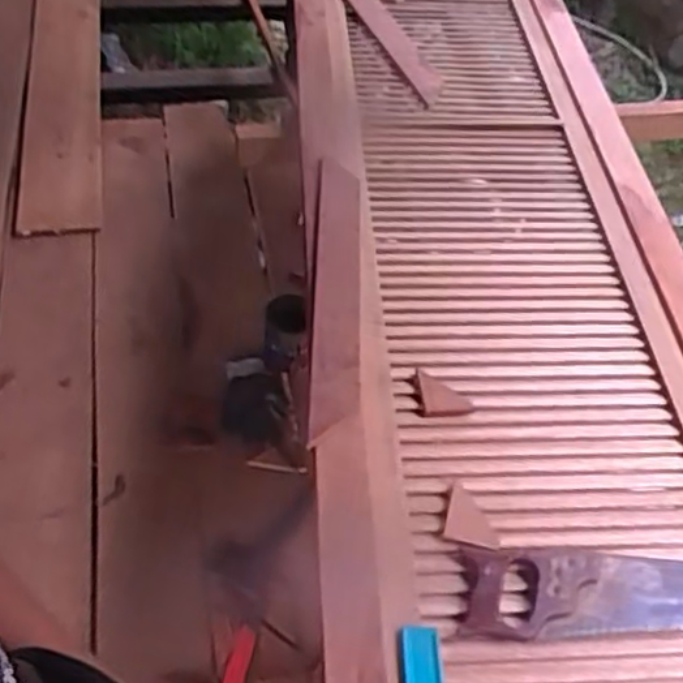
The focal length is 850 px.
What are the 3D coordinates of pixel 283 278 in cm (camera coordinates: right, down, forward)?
(-12.7, -13.8, 186.2)

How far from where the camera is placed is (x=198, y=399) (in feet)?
5.497

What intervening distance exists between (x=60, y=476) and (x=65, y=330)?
0.317 m

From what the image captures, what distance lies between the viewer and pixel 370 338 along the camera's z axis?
3.847 ft

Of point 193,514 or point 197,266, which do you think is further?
point 197,266

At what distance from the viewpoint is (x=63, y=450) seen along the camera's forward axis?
157.0cm

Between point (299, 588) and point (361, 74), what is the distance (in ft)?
3.233

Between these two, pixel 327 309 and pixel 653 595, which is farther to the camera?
pixel 327 309

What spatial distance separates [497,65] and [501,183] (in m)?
0.264

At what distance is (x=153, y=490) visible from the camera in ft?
5.111

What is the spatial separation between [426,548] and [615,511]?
0.801 ft

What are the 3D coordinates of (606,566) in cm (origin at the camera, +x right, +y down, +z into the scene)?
(30.6, 25.9, 99.9)

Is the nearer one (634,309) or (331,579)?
(331,579)

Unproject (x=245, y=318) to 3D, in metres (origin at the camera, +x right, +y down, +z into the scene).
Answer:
(-0.201, -0.048, 1.787)

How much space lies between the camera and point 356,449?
1.069 metres

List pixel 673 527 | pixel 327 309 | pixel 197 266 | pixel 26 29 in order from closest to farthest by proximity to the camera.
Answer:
pixel 673 527, pixel 327 309, pixel 197 266, pixel 26 29

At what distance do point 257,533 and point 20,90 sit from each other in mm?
1224

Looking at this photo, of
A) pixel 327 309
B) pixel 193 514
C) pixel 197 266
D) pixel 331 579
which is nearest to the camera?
pixel 331 579

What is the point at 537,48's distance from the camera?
1.652m

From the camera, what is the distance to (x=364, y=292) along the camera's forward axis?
3.994ft

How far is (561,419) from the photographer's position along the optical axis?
3.785ft

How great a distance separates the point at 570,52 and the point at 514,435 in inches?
37.71

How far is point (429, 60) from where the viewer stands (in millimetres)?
1660
